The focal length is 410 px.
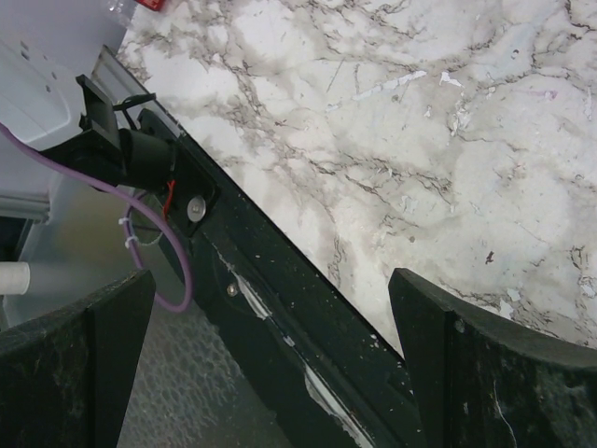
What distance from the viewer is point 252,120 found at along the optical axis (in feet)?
1.339

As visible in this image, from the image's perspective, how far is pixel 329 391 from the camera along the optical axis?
32.0cm

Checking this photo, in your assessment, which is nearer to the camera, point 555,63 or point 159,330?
point 555,63

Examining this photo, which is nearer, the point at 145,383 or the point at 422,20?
the point at 422,20

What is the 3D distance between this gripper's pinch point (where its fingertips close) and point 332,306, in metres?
0.191

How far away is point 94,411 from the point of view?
4.00 inches

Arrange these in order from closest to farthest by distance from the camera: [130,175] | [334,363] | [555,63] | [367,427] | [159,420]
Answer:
1. [555,63]
2. [367,427]
3. [334,363]
4. [130,175]
5. [159,420]

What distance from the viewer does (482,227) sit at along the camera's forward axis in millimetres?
267

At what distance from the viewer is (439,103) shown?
29.3 cm

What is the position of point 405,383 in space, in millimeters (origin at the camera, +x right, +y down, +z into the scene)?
(75, 113, 287)

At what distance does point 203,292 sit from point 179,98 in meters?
0.240

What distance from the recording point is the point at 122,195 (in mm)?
436

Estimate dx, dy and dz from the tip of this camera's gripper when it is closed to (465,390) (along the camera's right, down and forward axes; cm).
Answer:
(4.7, 1.7, -6.0)

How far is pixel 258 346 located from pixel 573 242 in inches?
10.12

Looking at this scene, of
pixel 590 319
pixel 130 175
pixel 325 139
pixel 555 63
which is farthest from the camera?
pixel 130 175

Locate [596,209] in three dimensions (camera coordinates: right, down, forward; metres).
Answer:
(0.168, -0.008, 0.231)

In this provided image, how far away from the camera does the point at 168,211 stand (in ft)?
1.531

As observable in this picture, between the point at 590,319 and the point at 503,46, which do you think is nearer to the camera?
the point at 590,319

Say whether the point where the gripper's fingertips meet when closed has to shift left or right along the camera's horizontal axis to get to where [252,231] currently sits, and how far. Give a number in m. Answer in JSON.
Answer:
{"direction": "left", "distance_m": 0.034}

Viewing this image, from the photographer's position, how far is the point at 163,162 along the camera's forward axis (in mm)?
447

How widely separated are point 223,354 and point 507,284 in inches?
10.44

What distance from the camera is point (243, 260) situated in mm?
394

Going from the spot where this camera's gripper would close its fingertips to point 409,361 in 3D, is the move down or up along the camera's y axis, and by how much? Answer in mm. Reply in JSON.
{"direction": "down", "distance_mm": 24}

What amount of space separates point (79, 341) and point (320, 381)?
0.856ft

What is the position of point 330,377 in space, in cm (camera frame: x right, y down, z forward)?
(2.5, 12.3, 32.2)

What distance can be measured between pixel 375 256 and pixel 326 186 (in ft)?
0.247

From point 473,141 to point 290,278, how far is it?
7.19 inches
